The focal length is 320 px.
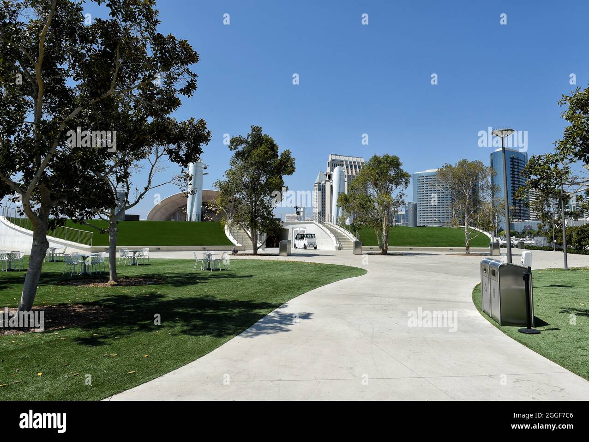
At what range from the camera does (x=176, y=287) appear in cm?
1130

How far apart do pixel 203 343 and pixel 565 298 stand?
34.6 feet

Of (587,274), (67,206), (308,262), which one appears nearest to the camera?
(67,206)

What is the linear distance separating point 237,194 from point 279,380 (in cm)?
2443

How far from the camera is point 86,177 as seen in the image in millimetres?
7342

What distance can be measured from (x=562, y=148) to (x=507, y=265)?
9.35 ft

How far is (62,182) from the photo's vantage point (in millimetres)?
7109

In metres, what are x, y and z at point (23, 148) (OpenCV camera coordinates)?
(-5.20, -1.40, 6.24)

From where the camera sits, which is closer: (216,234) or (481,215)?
(481,215)

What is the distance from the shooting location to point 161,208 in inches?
2465

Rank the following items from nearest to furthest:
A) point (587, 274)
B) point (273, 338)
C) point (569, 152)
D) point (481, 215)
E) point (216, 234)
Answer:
point (273, 338) < point (569, 152) < point (587, 274) < point (481, 215) < point (216, 234)

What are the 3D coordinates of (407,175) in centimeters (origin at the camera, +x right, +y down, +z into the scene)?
(1049, -425, 3009)

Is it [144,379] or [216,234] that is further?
[216,234]

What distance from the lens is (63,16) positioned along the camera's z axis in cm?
767

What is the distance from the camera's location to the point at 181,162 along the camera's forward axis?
10.8 meters

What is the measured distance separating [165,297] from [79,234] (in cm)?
2625

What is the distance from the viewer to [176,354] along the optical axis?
5.08m

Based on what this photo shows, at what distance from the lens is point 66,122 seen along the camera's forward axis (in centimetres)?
712

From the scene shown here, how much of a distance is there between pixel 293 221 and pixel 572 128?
43.6 metres

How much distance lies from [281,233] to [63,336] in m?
42.5

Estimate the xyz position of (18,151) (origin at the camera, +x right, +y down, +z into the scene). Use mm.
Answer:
(-5514, -1381, 6491)

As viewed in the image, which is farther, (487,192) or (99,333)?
(487,192)

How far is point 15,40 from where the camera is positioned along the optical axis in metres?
6.90
